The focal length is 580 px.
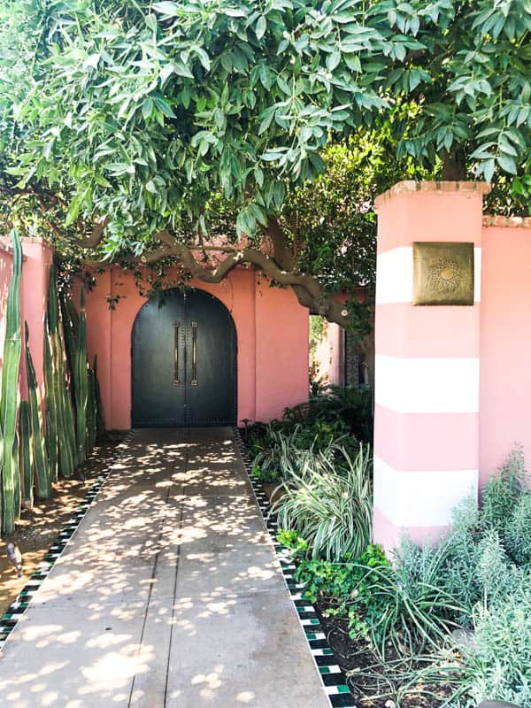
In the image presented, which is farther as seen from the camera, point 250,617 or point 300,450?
point 300,450

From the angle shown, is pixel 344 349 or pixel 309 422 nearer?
pixel 309 422

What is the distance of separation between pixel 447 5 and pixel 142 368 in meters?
7.57

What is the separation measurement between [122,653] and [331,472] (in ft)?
9.71

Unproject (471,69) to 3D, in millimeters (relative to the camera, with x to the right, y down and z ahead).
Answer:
(1018, -1407, 2883)

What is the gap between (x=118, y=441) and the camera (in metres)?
8.51

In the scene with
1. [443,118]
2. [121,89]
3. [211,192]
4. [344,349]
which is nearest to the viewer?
[121,89]

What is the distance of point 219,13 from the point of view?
253cm

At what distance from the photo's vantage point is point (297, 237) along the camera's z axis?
6.77m

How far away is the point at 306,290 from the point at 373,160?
161 cm

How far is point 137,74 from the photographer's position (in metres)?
2.54

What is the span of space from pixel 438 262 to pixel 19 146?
371 cm

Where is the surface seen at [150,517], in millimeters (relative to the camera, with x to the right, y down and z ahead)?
(-1035, 1463, 5223)

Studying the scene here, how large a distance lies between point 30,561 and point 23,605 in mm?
729

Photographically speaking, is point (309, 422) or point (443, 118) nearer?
point (443, 118)

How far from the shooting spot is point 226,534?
15.7ft

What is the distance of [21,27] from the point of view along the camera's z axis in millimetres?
3318

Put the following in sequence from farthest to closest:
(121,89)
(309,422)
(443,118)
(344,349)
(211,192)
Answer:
(344,349) → (309,422) → (211,192) → (443,118) → (121,89)

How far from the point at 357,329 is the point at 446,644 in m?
3.58

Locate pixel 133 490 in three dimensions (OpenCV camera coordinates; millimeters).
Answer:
(-1366, 1412, 6020)

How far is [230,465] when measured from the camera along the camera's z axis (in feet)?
23.3

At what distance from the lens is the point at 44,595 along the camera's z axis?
12.2 ft

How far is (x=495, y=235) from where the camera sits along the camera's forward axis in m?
3.97
